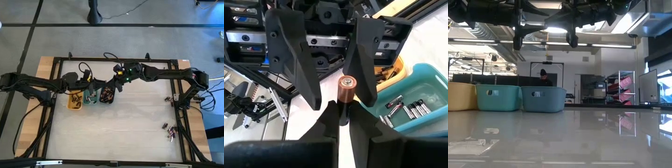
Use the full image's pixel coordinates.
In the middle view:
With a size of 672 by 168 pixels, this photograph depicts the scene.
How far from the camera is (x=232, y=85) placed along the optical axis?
3177 mm

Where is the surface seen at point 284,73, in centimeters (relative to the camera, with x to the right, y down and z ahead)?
(-5.0, -1.0, 14.4)

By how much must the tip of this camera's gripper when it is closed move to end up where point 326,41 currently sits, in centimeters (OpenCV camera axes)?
(-1.4, -6.1, 4.1)

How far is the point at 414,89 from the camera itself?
340 mm

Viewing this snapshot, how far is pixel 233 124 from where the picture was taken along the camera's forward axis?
346.5 cm

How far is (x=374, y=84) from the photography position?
0.361 feet

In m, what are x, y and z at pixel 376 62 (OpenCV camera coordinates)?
(0.050, -0.026, 0.190)

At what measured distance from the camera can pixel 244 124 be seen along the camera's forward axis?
306.9cm

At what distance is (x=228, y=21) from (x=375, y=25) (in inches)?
5.06

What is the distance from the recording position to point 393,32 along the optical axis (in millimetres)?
169

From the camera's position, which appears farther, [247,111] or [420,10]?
[247,111]

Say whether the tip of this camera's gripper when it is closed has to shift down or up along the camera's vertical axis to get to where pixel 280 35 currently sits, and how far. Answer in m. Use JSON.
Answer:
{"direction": "up", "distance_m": 0.058}

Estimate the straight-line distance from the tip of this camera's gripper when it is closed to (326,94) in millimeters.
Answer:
429

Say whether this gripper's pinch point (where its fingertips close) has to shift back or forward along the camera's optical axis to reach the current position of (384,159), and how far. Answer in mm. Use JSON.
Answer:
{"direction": "back", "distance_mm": 58}

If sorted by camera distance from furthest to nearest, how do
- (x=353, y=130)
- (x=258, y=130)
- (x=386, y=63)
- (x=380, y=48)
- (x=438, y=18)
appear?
(x=258, y=130) > (x=438, y=18) > (x=386, y=63) > (x=380, y=48) > (x=353, y=130)

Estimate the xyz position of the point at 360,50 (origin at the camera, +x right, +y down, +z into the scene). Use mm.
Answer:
(21, -29, 132)

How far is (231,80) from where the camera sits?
3205 mm

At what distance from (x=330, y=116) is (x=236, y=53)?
12.2 centimetres

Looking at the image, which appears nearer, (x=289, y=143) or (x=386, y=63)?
(x=289, y=143)

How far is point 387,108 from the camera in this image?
1.170 ft

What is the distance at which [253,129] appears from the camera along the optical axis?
2776 millimetres

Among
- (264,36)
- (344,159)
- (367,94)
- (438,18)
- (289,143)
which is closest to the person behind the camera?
(289,143)

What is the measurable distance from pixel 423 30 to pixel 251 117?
0.83 m

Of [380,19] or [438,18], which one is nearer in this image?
[380,19]

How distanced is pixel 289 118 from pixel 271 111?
184 millimetres

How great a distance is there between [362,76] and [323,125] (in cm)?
6.2

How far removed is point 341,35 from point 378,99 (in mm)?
243
